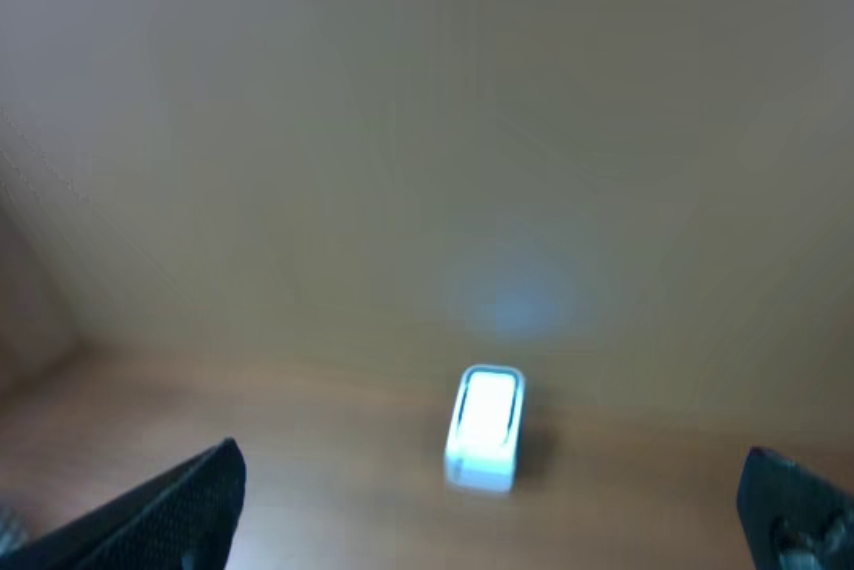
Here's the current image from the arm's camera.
How wide do my fingers need to spread to hold the small white box (centimeters)? Digits only.
8.7
How far into the scene is the small white box, counting from the camera (centimeters)? Digits only.
64.1
How long do you think the small white box is (centimeters)? Digits only.
16.3
